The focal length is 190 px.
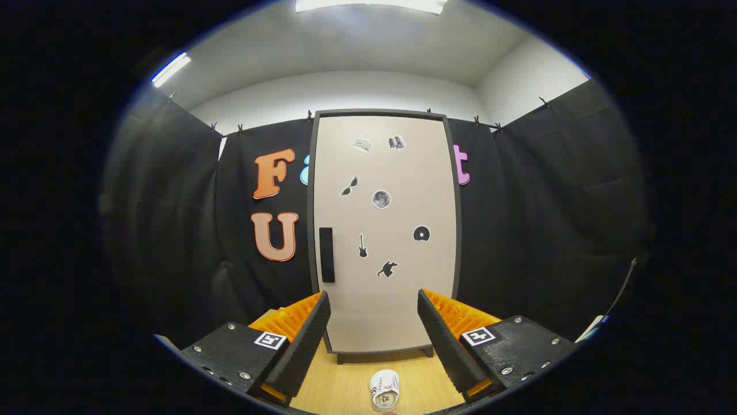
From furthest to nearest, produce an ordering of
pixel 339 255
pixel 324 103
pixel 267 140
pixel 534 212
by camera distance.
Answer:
pixel 324 103, pixel 267 140, pixel 534 212, pixel 339 255

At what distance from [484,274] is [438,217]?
3.061 ft

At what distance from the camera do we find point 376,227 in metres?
0.431

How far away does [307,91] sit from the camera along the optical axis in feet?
3.952

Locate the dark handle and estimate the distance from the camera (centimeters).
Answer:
(326, 255), 39.1 centimeters

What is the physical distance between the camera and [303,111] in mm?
1185

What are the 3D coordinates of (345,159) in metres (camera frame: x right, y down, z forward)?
(-0.066, -0.154, 0.433)

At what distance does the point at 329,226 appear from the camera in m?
0.422

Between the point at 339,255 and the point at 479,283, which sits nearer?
the point at 339,255

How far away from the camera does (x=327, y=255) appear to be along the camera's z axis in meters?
0.391

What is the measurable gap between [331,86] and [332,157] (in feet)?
4.602

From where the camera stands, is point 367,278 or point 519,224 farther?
point 519,224

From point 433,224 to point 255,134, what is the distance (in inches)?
50.89

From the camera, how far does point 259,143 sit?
0.998 metres

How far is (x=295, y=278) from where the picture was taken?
0.959 m

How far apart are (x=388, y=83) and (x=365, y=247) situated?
5.656ft

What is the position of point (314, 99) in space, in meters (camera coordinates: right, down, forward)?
(-0.480, -1.081, 1.207)

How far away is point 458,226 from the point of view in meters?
0.451
